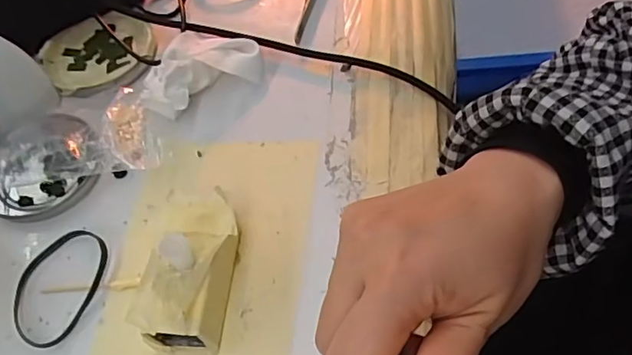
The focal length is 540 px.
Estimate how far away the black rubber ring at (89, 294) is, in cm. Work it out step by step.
Opposite edges: (92, 232), (23, 342)
True span ≈ 7.5 cm
Span in pixels = √((92 − 23)² + (342 − 232)²) = 130 px
Depth = focal length × true span ÷ span in pixels = 540 × 7.5 ÷ 130 = 31.2 cm
